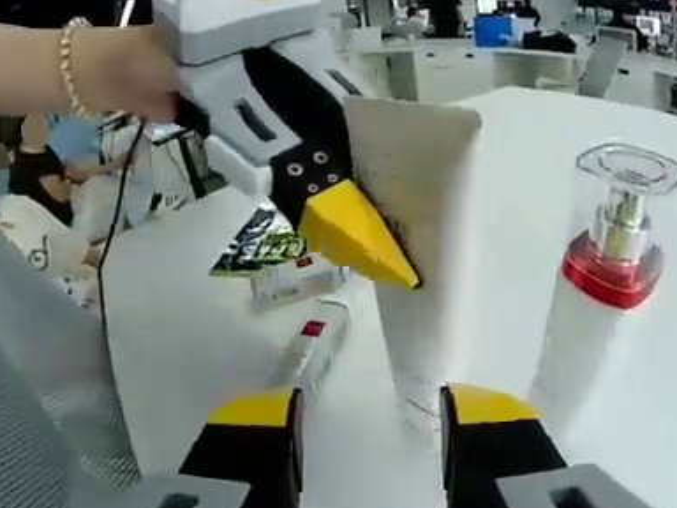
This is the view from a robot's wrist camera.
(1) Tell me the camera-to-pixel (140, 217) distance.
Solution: 1701mm
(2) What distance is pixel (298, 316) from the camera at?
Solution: 322mm
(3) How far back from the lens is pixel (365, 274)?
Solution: 140mm
